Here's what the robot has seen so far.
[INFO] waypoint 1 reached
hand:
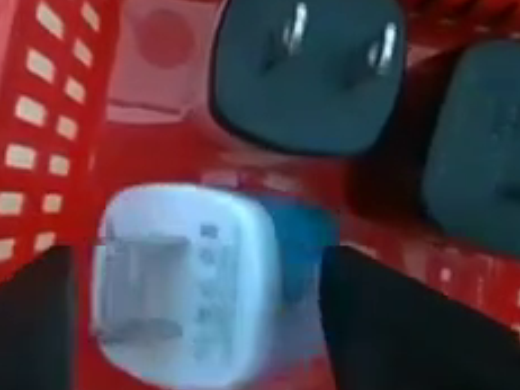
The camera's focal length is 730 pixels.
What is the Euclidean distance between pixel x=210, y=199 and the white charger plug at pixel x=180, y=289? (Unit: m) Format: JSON {"value_m": 0.014}
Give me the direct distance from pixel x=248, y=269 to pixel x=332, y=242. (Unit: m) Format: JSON {"value_m": 0.026}
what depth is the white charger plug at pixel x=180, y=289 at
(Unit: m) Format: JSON {"value_m": 0.106}
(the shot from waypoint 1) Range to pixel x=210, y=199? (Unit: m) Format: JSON {"value_m": 0.107}
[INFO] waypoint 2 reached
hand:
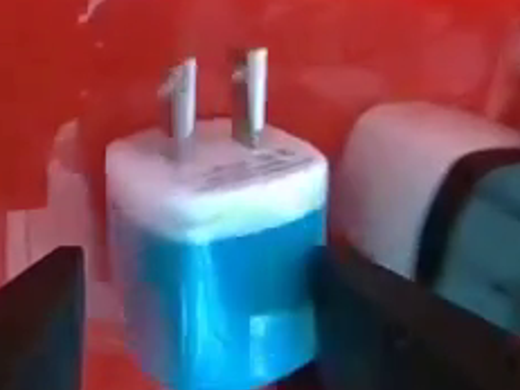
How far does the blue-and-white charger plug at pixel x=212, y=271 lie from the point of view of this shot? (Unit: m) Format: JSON {"value_m": 0.102}
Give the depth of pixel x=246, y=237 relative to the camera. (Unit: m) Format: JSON {"value_m": 0.103}
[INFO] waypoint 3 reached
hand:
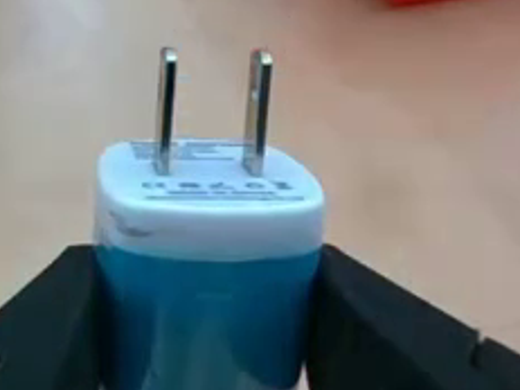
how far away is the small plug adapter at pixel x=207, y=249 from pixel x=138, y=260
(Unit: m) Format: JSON {"value_m": 0.008}
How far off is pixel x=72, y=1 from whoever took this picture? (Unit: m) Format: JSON {"value_m": 0.305}
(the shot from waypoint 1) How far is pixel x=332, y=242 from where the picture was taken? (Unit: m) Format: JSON {"value_m": 0.127}
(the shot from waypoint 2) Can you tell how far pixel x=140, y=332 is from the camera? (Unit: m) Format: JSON {"value_m": 0.111}
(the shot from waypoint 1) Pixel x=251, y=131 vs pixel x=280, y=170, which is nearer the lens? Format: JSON {"value": "pixel x=251, y=131"}
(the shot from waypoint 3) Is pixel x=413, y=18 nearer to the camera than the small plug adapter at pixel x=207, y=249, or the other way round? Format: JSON {"value": "small plug adapter at pixel x=207, y=249"}
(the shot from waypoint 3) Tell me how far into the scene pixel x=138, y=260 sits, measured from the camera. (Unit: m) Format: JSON {"value_m": 0.087}
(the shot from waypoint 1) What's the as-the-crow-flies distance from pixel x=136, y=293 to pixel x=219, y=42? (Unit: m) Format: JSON {"value_m": 0.041}
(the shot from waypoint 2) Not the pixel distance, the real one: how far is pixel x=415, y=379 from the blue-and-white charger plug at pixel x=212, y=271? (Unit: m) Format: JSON {"value_m": 0.032}
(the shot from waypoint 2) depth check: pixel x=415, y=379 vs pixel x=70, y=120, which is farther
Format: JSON {"value": "pixel x=70, y=120"}
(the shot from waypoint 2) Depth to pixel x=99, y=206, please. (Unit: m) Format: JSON {"value_m": 0.123}
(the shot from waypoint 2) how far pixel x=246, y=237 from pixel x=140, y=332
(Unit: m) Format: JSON {"value_m": 0.023}
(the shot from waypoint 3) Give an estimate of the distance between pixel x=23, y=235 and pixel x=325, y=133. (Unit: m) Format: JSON {"value_m": 0.095}
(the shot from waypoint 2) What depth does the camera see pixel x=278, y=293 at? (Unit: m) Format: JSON {"value_m": 0.107}
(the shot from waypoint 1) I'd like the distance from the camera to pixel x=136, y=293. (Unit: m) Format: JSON {"value_m": 0.107}
